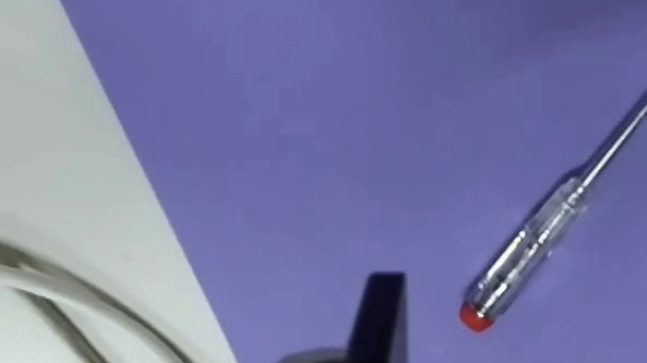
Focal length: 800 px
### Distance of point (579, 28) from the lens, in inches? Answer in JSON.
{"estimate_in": 11.5}

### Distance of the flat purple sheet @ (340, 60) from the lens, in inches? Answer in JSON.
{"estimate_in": 12.8}

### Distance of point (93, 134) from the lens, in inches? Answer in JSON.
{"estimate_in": 14.6}

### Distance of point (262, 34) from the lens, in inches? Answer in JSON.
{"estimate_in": 13.1}

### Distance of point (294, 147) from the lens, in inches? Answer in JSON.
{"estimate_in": 13.5}

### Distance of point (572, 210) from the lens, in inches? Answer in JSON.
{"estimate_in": 12.2}

